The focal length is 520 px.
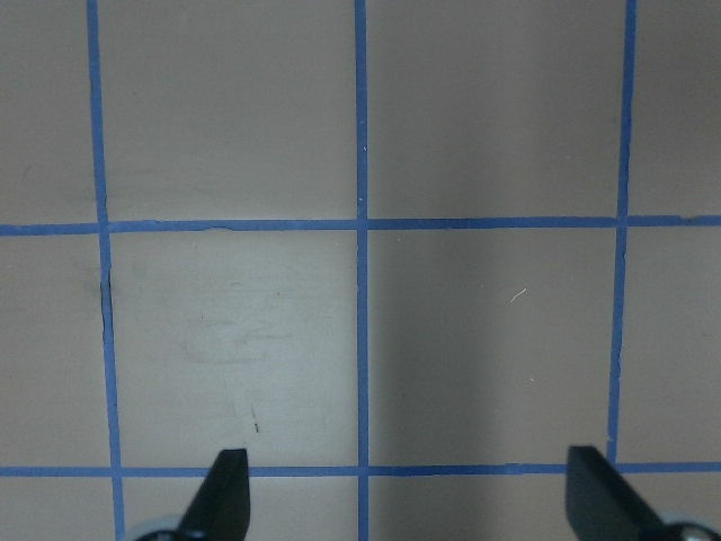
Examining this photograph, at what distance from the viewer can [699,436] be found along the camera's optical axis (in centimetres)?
50.3

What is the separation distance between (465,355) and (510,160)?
0.612 ft

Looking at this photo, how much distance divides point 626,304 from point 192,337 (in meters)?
0.413

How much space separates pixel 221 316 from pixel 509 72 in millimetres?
348

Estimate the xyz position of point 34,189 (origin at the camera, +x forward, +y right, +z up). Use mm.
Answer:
(482, -307, 74)

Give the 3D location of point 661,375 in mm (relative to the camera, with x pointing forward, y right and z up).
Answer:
(498, 284, -102)

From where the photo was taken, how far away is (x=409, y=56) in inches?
18.49

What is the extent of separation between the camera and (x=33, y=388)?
0.500m

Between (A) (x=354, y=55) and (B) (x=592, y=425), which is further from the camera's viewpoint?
(B) (x=592, y=425)

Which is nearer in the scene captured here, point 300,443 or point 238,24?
point 238,24

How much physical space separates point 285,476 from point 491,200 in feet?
1.085

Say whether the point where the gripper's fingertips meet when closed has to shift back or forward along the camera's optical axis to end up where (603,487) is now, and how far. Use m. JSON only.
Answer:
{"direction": "back", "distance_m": 0.038}

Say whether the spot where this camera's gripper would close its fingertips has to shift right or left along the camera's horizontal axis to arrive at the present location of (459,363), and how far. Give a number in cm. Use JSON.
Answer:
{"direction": "right", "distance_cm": 7.7}

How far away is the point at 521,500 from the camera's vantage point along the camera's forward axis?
1.674ft

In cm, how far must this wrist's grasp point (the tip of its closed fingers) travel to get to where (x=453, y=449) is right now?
37.1

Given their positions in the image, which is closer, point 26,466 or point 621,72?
point 621,72

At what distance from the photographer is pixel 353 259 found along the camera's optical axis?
48.8cm

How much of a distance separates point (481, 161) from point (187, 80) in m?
0.278

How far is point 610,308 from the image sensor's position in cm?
49.1

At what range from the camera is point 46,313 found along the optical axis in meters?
0.493

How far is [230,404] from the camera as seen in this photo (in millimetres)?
501

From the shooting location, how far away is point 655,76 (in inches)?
18.53

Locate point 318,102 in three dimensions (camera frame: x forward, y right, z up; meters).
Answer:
(0.474, -0.043, 0.152)

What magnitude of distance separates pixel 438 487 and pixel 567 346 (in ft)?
0.606

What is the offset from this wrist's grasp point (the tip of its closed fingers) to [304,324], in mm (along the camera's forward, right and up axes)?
(333, -69, 7)
